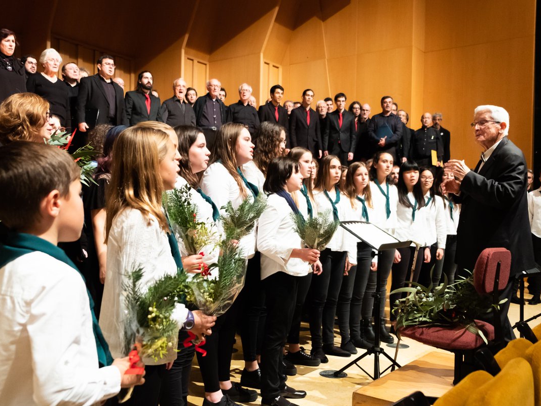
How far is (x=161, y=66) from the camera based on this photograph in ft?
36.3

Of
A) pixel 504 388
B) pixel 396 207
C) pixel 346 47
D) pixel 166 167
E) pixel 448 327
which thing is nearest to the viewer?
pixel 504 388

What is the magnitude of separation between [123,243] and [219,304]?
1.23ft

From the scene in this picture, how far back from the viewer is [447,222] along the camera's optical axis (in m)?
6.11

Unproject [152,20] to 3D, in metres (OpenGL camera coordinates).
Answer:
(-2.53, 3.92, -11.19)

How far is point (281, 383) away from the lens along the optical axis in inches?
128

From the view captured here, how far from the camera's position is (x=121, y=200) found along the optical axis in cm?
176

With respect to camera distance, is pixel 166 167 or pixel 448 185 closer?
pixel 166 167

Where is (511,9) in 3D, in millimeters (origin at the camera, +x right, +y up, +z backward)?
(4692, 3750, -10146)

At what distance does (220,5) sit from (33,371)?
37.7 ft

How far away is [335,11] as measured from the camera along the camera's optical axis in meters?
11.8

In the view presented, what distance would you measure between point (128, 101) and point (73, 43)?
414 cm

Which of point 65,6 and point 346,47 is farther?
point 346,47

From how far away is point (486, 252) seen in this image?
278 cm

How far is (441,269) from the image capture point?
5.92m

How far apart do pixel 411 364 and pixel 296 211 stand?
118 centimetres

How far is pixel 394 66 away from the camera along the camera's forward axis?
11.0m

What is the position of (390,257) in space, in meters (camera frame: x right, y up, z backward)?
(1.03, -0.46, -4.48)

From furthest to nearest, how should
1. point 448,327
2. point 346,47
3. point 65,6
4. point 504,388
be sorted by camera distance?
point 346,47, point 65,6, point 448,327, point 504,388

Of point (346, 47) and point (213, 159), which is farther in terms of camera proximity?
point (346, 47)

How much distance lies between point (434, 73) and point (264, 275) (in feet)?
30.6

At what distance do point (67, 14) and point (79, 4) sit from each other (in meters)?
0.36

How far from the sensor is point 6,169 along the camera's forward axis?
1142 millimetres
